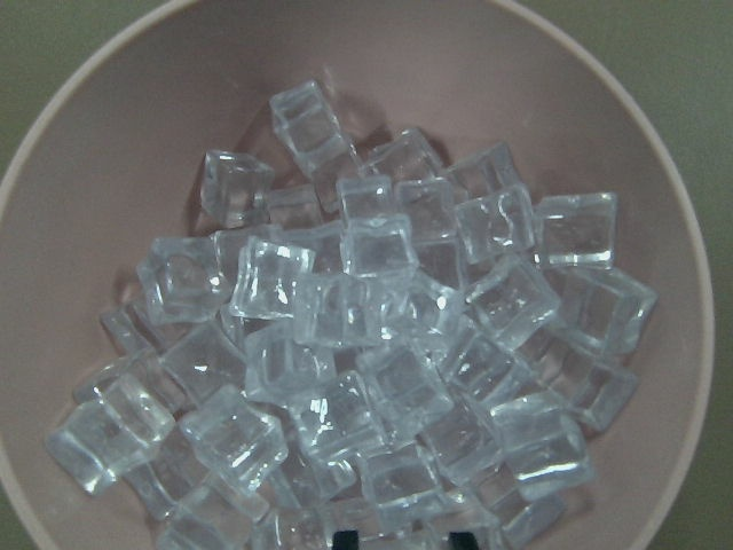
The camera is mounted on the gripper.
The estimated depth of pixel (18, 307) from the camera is 14 centimetres.
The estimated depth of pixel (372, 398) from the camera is 17 centimetres.
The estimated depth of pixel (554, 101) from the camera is 17 centimetres.
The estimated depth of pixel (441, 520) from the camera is 17 centimetres.
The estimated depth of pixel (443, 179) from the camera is 19 centimetres.
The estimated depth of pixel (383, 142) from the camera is 21 centimetres.
